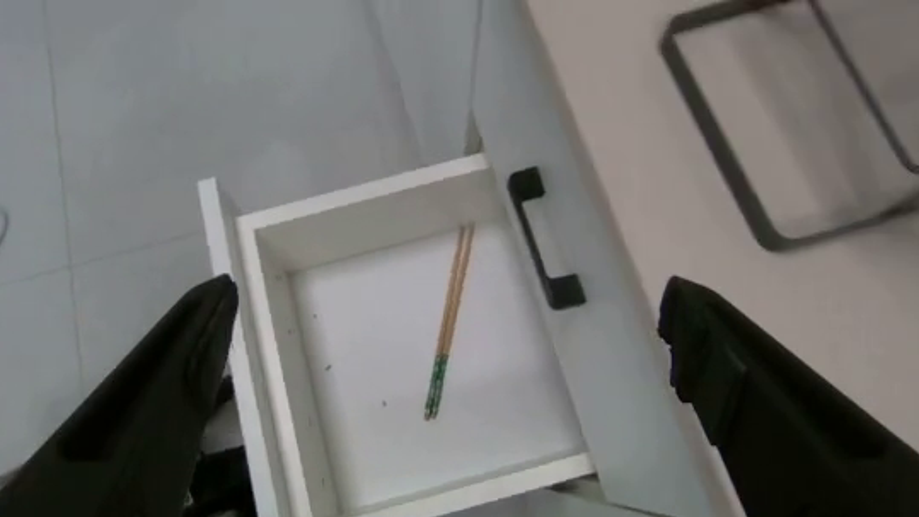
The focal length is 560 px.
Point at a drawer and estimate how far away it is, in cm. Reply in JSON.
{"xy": [335, 258], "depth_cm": 69.6}
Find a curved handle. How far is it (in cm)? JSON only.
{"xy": [565, 297], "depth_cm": 38.2}
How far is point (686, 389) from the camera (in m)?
0.112
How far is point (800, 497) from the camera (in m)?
0.079
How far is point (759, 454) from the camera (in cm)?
8.9
